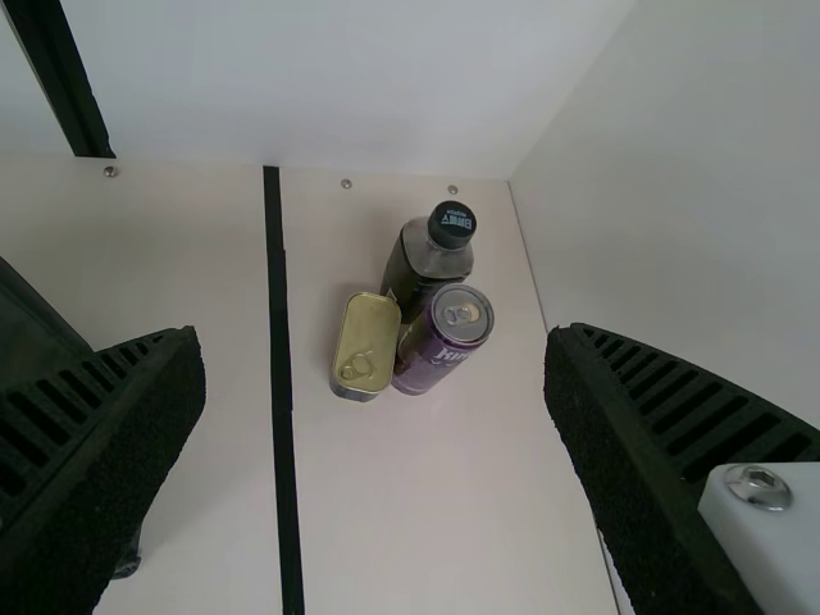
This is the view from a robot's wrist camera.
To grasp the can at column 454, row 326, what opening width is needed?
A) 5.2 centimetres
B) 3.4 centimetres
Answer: A) 5.2 centimetres
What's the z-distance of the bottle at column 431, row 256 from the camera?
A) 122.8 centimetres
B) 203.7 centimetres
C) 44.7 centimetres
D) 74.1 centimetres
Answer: C) 44.7 centimetres
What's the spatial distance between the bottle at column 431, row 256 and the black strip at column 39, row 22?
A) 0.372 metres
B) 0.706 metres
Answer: A) 0.372 metres
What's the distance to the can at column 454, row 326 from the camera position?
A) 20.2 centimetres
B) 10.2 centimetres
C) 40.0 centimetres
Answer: C) 40.0 centimetres
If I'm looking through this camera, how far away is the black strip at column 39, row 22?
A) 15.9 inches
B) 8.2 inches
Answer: A) 15.9 inches
